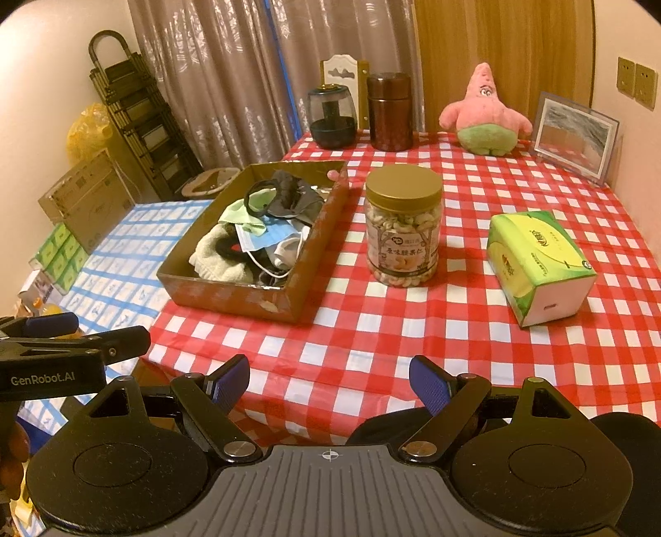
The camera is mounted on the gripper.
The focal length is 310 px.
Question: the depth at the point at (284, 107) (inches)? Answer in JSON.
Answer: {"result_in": 64.9}

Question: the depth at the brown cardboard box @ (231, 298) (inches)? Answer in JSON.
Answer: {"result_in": 15.3}

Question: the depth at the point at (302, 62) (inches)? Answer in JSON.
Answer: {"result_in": 56.5}

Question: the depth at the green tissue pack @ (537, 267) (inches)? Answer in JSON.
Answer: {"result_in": 11.1}

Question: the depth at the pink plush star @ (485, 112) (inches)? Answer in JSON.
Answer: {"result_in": 22.4}

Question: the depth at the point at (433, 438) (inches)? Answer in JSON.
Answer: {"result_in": 2.6}

